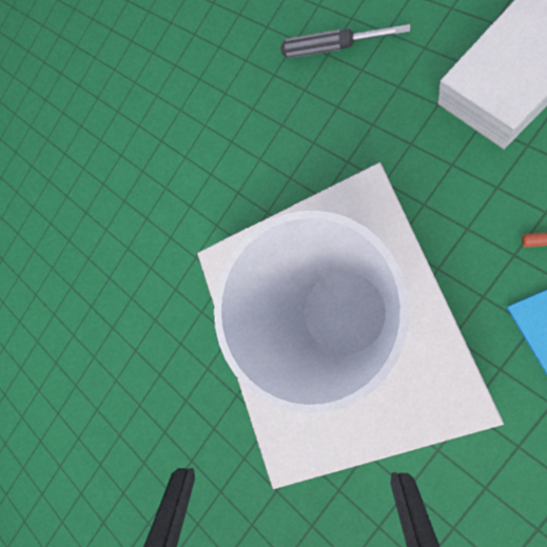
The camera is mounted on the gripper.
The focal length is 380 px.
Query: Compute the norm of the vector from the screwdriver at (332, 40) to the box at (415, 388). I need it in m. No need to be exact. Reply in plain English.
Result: Going straight from the screwdriver at (332, 40) to the box at (415, 388) covers 0.25 m.
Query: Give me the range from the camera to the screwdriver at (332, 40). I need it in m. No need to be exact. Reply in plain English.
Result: Judging by eye, the screwdriver at (332, 40) is 0.28 m from the camera.
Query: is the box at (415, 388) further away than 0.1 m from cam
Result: yep
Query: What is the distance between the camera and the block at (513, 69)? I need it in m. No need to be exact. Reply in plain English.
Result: The range from the camera to the block at (513, 69) is 0.22 m.
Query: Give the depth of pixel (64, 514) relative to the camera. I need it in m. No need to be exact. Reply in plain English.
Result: From where the picture was taken, pixel (64, 514) is about 0.33 m away.
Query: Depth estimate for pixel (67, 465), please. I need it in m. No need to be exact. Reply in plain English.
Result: Pixel (67, 465) sits 0.33 m from the camera.
